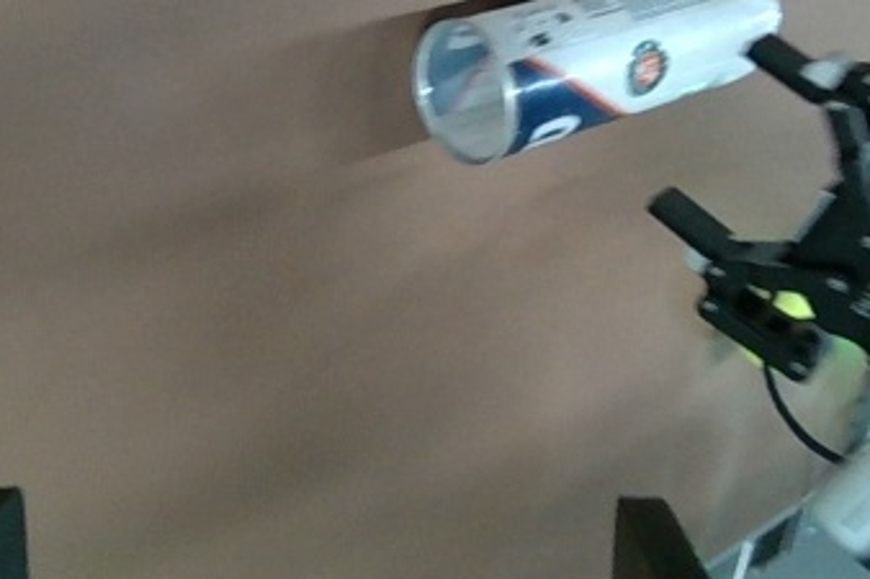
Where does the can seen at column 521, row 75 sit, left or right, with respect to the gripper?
My answer: right.
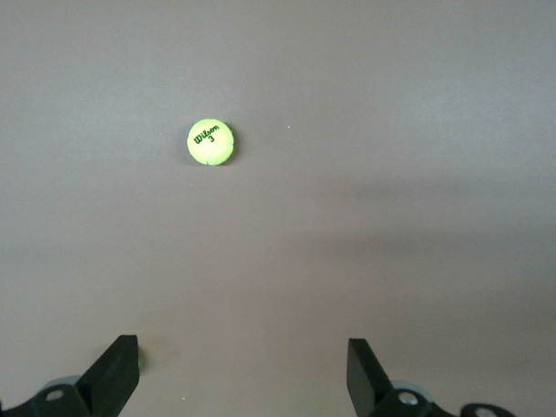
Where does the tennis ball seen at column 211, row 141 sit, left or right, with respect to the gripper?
My answer: left.
